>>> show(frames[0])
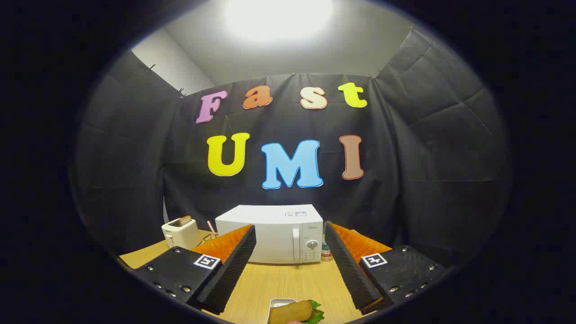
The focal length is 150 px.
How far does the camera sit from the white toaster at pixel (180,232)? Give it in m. 0.435
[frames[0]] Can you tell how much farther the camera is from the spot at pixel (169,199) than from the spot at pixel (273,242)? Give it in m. 0.352
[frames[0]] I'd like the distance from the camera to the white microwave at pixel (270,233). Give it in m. 0.452
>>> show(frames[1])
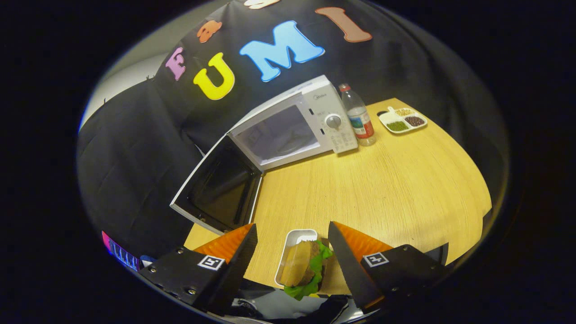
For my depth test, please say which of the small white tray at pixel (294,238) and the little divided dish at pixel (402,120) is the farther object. little divided dish
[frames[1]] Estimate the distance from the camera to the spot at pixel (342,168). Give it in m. 0.393
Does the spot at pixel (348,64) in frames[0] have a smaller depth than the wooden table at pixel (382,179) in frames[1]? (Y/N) N
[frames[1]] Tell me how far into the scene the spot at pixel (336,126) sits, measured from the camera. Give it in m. 0.349
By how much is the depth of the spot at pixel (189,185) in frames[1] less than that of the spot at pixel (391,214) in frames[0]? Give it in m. 0.438
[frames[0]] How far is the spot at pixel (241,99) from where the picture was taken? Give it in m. 0.946
